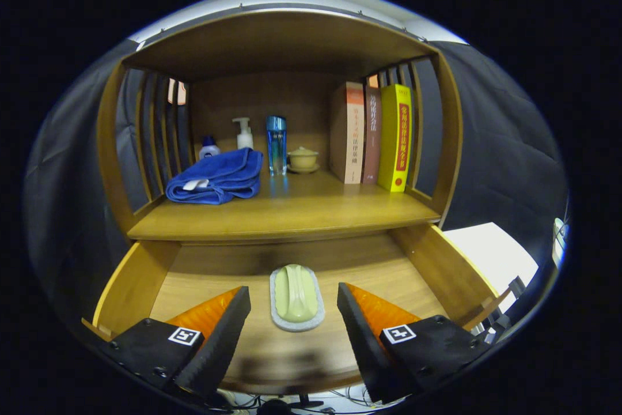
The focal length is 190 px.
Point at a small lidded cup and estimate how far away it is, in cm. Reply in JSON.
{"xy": [303, 159], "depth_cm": 46.1}
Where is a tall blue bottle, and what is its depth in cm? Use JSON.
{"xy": [276, 144], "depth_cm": 46.6}
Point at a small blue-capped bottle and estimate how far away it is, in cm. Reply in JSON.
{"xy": [208, 148], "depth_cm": 45.8}
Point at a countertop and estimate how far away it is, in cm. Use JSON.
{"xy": [287, 216], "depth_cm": 27.3}
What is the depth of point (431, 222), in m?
0.257
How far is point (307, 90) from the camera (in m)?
0.432
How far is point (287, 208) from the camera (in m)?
0.297
